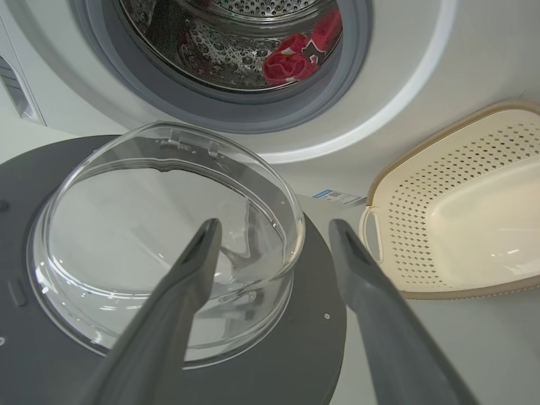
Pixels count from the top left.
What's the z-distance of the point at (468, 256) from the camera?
Close to 432 millimeters.
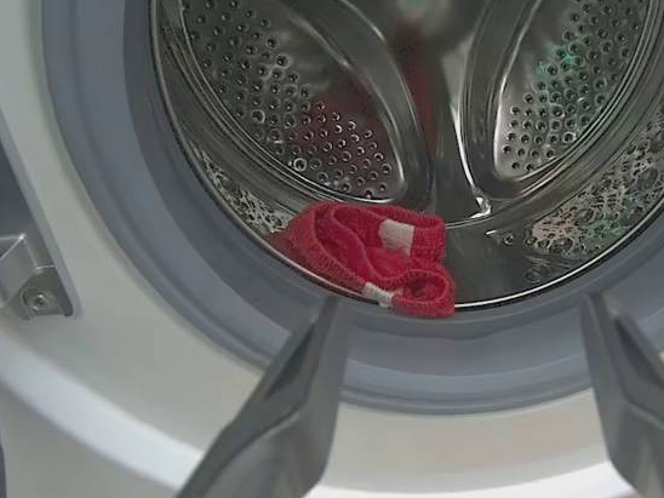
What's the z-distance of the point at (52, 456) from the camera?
Close to 302 millimeters.
